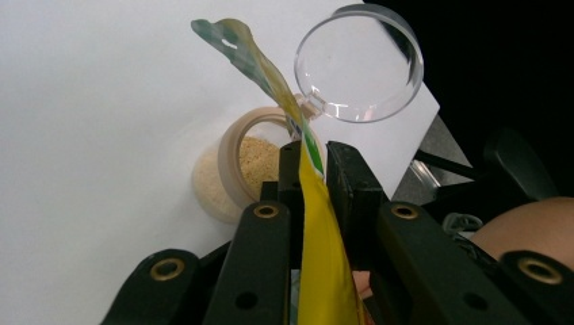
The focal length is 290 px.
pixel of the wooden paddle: No wooden paddle in view.
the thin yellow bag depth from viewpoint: 74 millimetres.
